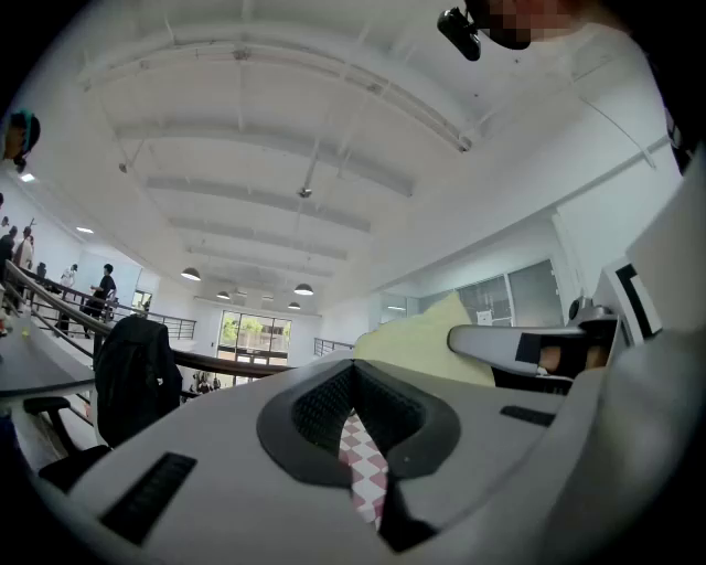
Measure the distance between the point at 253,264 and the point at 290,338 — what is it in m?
3.114

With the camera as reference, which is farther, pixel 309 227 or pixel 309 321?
pixel 309 321

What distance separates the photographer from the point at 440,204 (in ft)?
6.497

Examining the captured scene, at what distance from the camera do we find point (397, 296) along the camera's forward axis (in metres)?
4.279

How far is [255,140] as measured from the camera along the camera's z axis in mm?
1645

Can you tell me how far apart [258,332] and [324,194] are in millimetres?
5556

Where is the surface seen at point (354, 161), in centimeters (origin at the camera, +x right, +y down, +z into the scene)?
(6.1, -174.2, 214.2)

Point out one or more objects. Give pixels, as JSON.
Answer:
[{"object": "bread", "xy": [425, 342]}]

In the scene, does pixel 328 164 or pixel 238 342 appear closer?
pixel 328 164

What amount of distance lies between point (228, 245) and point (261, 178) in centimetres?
268.3

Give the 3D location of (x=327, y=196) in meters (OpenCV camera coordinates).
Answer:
(-0.444, -1.578, 2.945)

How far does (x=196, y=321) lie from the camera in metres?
5.064

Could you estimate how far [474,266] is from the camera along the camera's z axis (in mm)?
2948

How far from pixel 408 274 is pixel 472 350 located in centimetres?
249.2

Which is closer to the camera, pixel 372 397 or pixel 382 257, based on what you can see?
pixel 372 397

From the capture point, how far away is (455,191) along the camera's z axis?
69.27 inches

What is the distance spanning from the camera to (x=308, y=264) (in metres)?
5.171

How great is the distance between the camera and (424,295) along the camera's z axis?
4332 mm
